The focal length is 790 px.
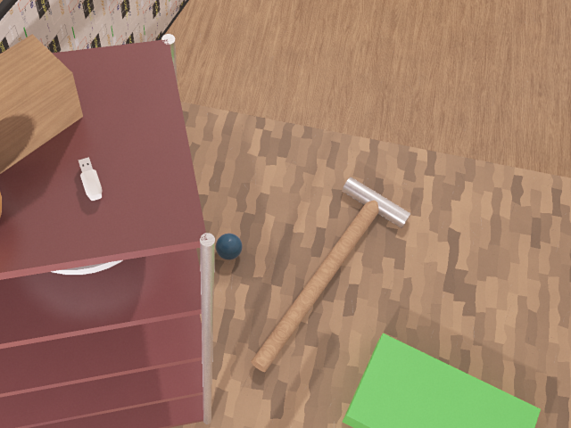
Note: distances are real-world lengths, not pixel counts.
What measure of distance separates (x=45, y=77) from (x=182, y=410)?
627mm

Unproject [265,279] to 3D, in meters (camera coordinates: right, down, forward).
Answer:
(-0.030, 0.098, 1.180)

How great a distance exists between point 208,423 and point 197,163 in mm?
412

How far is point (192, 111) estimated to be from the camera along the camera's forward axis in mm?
1306

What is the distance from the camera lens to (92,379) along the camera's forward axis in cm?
80.6

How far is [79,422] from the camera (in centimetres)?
105.0

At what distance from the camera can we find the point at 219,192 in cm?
124.1

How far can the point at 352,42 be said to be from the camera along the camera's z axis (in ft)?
7.270

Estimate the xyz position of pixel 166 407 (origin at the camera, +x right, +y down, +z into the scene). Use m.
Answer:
(-0.161, 0.262, 1.069)

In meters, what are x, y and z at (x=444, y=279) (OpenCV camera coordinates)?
(0.241, 0.099, 1.206)

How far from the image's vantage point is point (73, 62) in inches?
24.94

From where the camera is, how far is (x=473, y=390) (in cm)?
108.9

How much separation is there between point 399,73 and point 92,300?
1631mm

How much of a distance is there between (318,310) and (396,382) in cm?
15.7

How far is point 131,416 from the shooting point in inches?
41.70

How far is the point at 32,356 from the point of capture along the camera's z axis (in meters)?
0.803

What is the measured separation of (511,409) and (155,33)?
0.756 m
